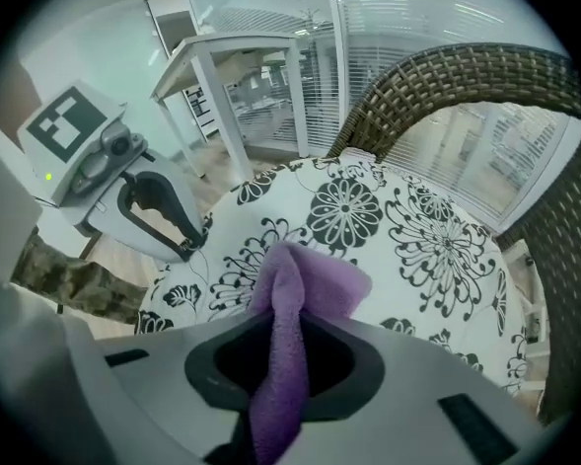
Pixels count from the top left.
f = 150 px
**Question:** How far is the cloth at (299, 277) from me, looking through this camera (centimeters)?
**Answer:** 11.4 centimetres

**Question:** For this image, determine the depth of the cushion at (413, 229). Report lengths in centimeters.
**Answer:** 13.5 centimetres

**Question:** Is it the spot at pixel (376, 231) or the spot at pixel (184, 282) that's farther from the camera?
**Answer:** the spot at pixel (376, 231)

